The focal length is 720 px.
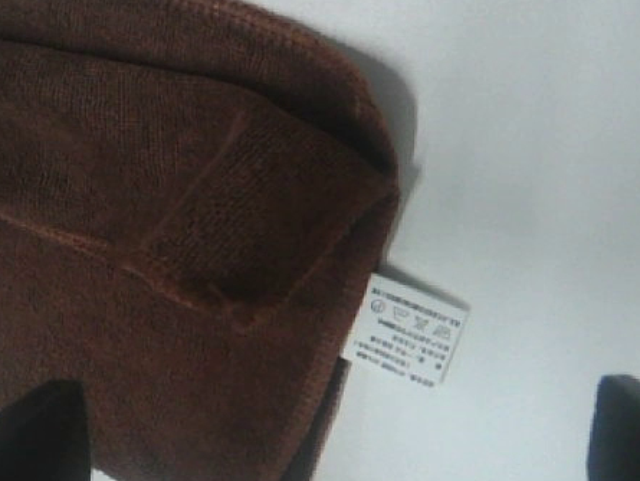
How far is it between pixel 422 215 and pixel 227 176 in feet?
0.172

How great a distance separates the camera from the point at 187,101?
19.5 centimetres

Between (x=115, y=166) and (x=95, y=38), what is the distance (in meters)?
0.035

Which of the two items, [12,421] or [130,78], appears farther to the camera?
[130,78]

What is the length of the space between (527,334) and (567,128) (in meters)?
0.054

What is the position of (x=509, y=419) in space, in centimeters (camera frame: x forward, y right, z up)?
(19.7, 5.2, -4.9)

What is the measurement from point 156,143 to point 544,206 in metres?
0.105

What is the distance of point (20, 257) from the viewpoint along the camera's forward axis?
0.763 ft

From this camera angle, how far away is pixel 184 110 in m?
0.196

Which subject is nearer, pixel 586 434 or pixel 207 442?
pixel 586 434

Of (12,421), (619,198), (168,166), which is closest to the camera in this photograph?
(12,421)

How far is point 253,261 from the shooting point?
0.641 feet

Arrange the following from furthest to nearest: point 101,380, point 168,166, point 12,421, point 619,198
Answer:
point 101,380
point 168,166
point 619,198
point 12,421

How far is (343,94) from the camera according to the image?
0.184 meters

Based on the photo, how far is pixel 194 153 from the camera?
196 millimetres

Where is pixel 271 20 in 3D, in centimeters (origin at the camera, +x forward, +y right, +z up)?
(18.5, -1.2, 5.6)

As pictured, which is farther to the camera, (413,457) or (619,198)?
(413,457)

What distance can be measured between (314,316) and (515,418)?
6.2cm

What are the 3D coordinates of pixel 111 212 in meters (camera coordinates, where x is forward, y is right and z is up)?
(0.212, -0.061, 0.008)

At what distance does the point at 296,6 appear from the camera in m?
0.184

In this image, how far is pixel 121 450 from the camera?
0.239 m

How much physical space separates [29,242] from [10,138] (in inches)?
1.30

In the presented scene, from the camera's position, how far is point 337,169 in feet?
0.608
